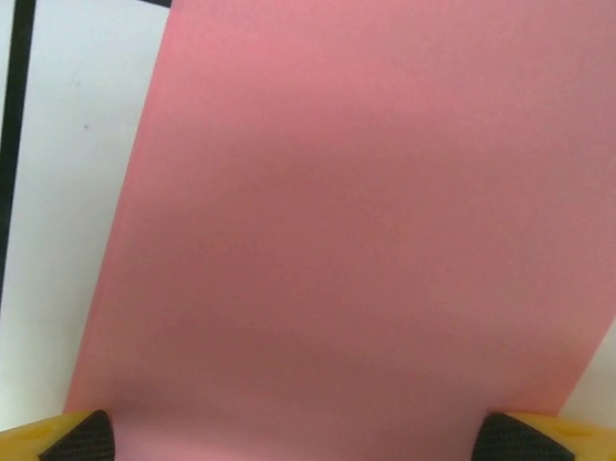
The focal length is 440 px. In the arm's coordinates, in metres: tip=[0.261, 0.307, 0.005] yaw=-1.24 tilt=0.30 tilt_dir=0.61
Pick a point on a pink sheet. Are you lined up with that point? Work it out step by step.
Pink sheet: at (376, 243)
Where the gripper would land: (301, 431)
Offset right in the picture: about 0.015 m
Offset up in the picture: about 0.040 m
Picture right, in the arm's axes = (cos(yaw), sin(yaw)) = (cos(-1.24), sin(-1.24)) = (0.325, -0.946)
Picture up, in the arm's axes = (-sin(yaw), cos(yaw)) = (0.946, 0.325)
Move = offset right * picture right + offset up * picture up = 0.015 * (0.325, -0.946) + 0.040 * (0.946, 0.325) = (0.043, -0.001) m
Goal = tip + move = (0.261, 0.307) + (0.043, -0.001) = (0.304, 0.306) m
Distance to move = sqrt(0.043^2 + (-0.001)^2) = 0.043 m
Lined up (within 0.02 m)? 0.043 >= 0.02, so no
